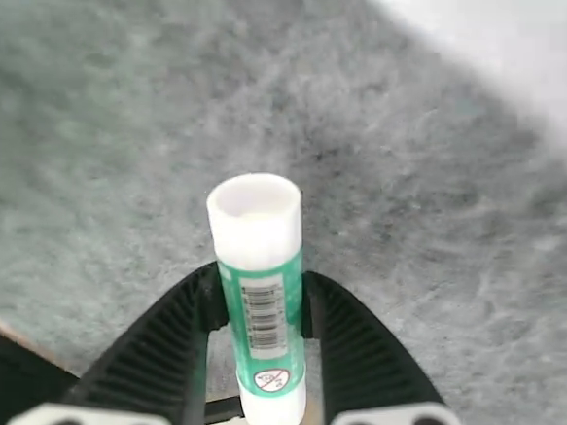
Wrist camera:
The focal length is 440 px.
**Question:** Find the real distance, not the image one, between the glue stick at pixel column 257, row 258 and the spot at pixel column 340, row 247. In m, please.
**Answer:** 0.043 m

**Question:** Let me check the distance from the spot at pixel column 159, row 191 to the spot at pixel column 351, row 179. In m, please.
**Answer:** 0.058 m

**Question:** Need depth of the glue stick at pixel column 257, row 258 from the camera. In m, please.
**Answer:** 0.105 m

